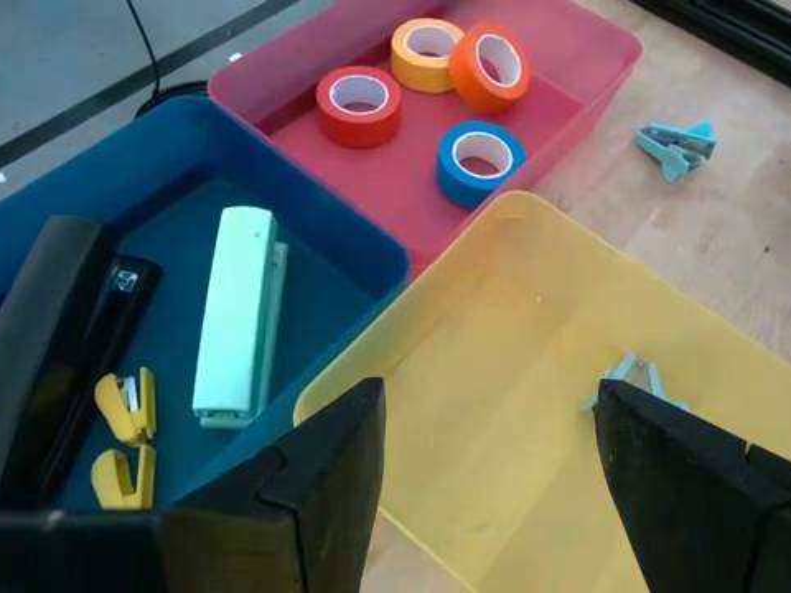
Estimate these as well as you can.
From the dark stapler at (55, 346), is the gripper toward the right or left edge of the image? right
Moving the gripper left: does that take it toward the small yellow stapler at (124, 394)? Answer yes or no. yes
